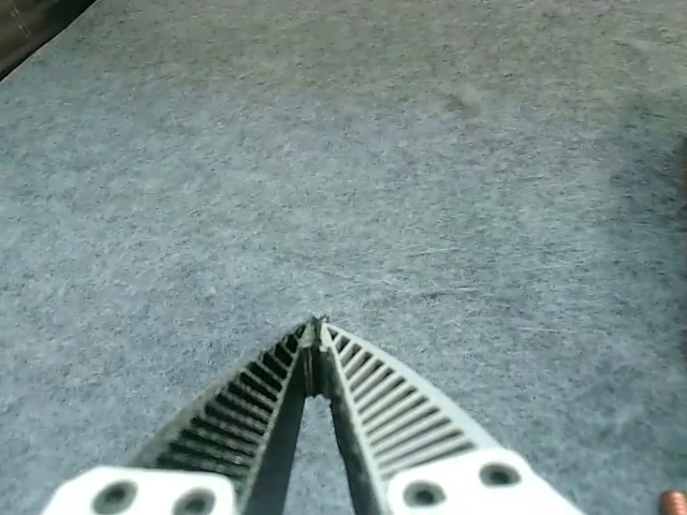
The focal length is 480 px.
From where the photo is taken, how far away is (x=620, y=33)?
331 millimetres

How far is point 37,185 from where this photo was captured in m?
0.342

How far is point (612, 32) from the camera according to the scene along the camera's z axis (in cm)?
33.3

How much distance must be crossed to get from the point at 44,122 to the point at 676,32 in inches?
18.62

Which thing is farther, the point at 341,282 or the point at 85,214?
the point at 85,214

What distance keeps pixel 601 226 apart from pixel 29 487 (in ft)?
0.927

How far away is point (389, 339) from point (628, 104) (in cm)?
20.7

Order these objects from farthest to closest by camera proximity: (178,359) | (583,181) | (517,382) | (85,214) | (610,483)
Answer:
(85,214), (583,181), (178,359), (517,382), (610,483)

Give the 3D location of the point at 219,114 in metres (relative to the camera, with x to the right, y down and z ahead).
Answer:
(-0.091, -0.106, 0.358)

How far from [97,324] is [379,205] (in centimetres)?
16.3

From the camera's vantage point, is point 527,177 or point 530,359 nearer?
point 530,359

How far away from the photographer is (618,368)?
0.635 feet

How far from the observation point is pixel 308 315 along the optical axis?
23.4cm

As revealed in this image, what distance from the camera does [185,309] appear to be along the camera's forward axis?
25.0cm

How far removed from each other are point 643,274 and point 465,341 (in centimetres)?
8.6

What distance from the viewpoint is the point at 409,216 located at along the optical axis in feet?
0.862

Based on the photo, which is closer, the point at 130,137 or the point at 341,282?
the point at 341,282

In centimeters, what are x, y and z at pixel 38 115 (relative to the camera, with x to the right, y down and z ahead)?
(-25.5, -11.9, 40.6)

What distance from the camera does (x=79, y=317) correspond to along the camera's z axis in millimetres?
258

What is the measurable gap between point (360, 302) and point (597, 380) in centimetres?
10.5

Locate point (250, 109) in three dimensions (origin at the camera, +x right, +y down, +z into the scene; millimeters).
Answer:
(-68, -108, 355)

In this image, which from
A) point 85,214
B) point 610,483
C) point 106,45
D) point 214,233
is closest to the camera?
point 610,483

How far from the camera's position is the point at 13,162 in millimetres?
365
